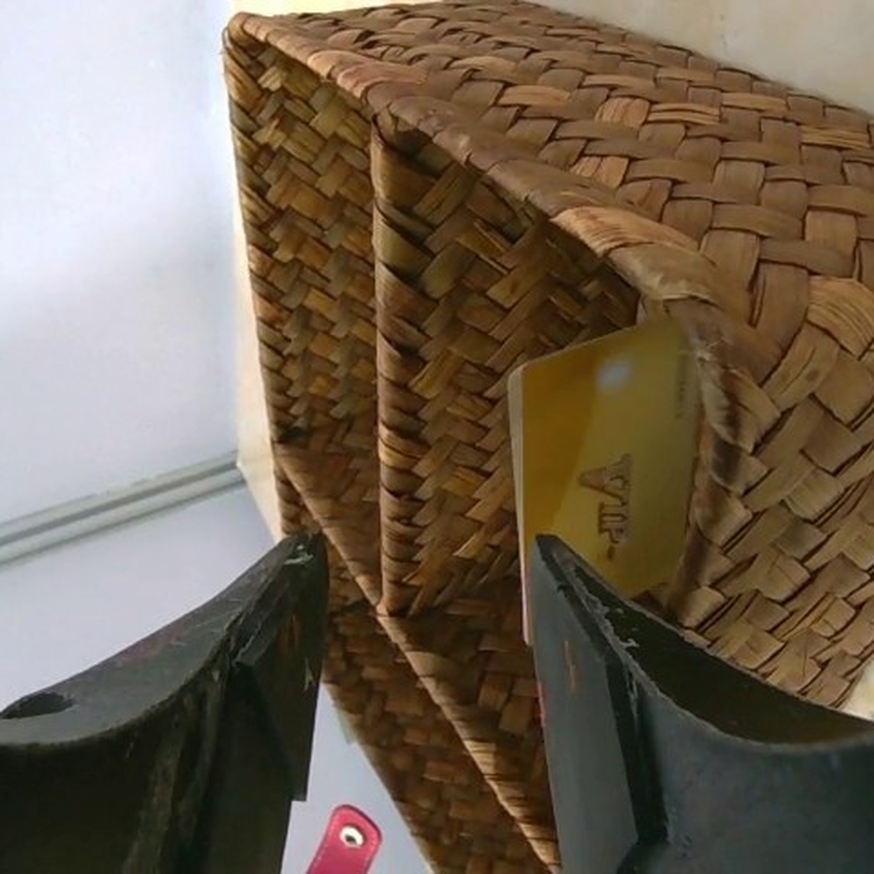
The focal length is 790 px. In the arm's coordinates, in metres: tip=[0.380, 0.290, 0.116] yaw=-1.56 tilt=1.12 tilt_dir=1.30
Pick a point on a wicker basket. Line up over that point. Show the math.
Wicker basket: at (527, 181)
Spot straight below the gripper: (785, 425)
Gap right in the picture ≈ 0.005 m (measured in the arm's xy plane; from this camera angle, the point appears left of the landing spot)
Gap up in the picture ≈ 0.069 m
Picture right, in the arm's axes = (cos(yaw), sin(yaw)) = (cos(-1.56), sin(-1.56)) = (0.011, -1.000)
Picture up, in the arm's axes = (-sin(yaw), cos(yaw)) = (1.000, 0.011)
Move = gap right · picture right + gap up · picture up = 0.005 · (0.011, -1.000) + 0.069 · (1.000, 0.011) = (0.069, -0.004) m
Goal = tip + move = (0.380, 0.290) + (0.069, -0.004) = (0.449, 0.286) m
Length of the move = √(0.069² + (-0.004)²) = 0.069 m
Already lined up (within 0.02 m)? 0.069 ≥ 0.02, so no
